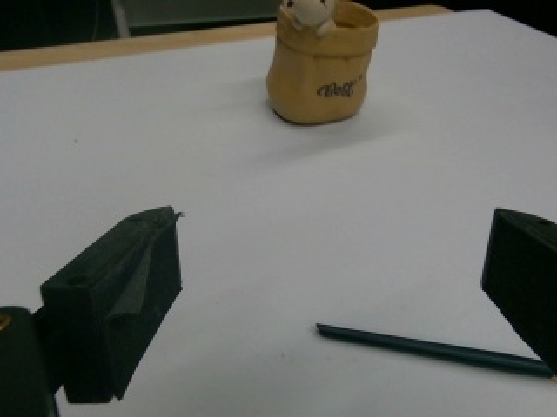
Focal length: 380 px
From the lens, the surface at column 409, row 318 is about 188 mm away.
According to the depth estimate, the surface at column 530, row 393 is 164 mm from the camera.
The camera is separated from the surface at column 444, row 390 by 163 mm.
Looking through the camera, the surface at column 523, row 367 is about 169 mm away.
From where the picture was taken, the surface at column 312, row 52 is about 269 mm away.
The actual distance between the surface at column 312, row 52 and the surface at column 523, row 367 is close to 229 mm.
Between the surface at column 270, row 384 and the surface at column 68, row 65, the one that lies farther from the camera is the surface at column 68, row 65.
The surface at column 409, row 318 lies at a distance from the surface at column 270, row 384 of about 77 mm.
